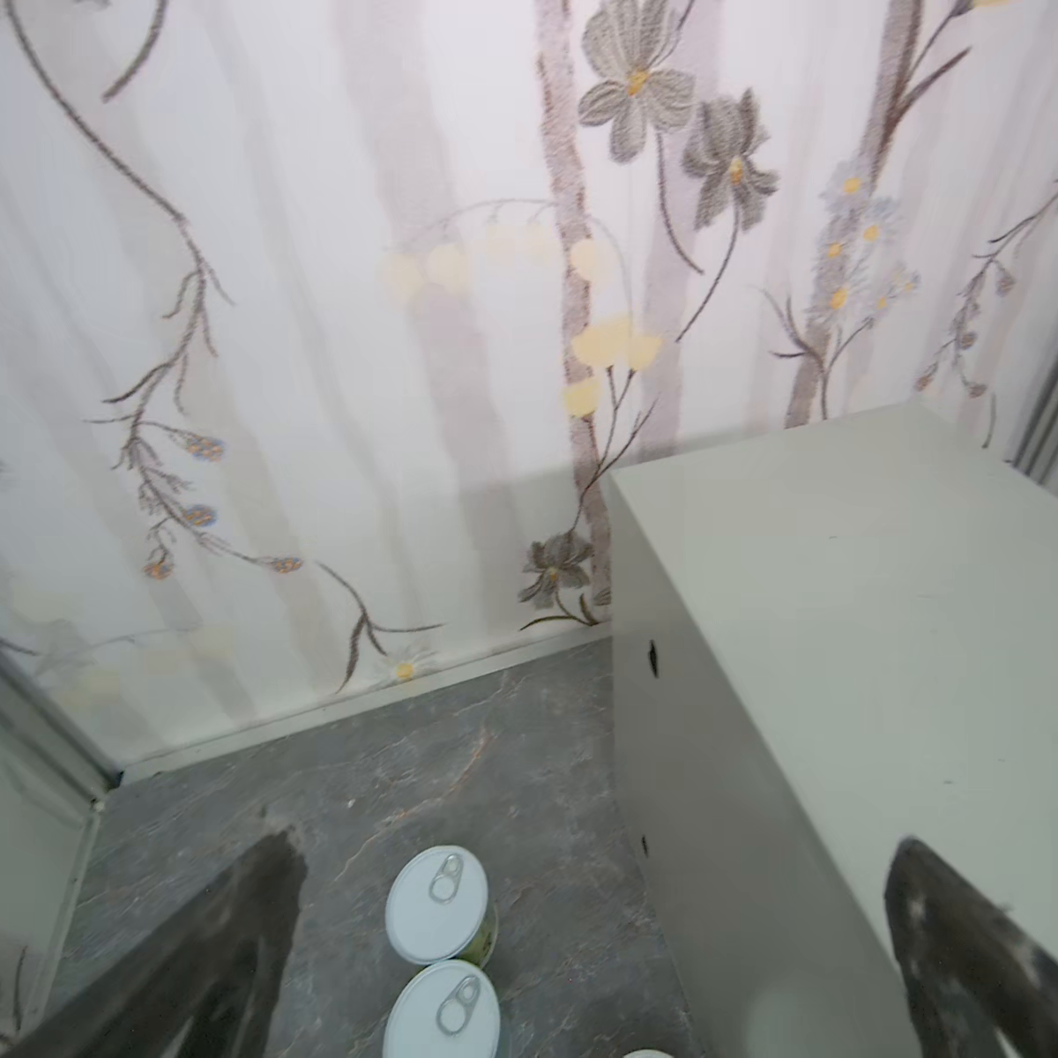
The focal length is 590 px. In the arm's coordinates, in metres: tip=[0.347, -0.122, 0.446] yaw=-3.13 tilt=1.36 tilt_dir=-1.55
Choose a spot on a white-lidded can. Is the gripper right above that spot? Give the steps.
White-lidded can: at (439, 912)
Spot straight below the gripper: (595, 1036)
Offset right in the picture ≈ -0.118 m
Offset up in the picture ≈ 0.131 m
Picture right, in the arm's axes = (cos(yaw), sin(yaw)) = (cos(-3.13), sin(-3.13)) = (-1.000, -0.012)
Picture up, in the arm's axes = (-sin(yaw), cos(yaw)) = (0.012, -1.000)
Move = offset right × picture right + offset up × picture up = -0.118 × (-1.000, -0.012) + 0.131 × (0.012, -1.000) = (0.120, -0.130) m
Target = tip + move = (0.347, -0.122) + (0.120, -0.130) = (0.467, -0.252) m
Distance to move = √(0.120² + (-0.130)²) = 0.177 m
Lined up (within 0.02 m)? 0.177 ≥ 0.02, so no
